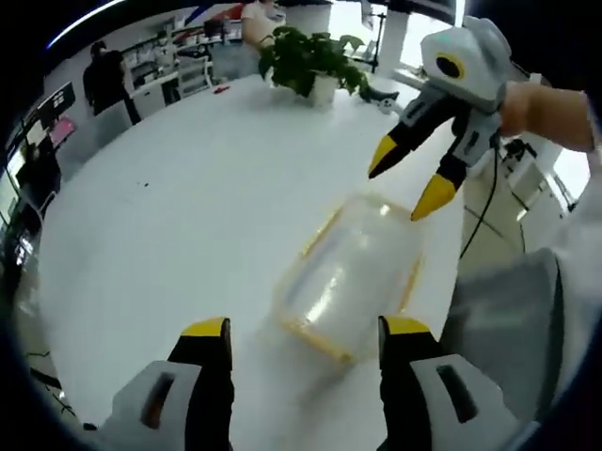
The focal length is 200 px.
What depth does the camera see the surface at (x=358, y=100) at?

68.8 centimetres

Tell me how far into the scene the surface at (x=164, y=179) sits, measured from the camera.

34.3 centimetres

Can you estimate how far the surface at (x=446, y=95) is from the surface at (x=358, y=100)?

68.9 centimetres

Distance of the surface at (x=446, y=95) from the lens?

12.9 centimetres

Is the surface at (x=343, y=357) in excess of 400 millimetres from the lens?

no

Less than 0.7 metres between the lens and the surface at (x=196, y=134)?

yes

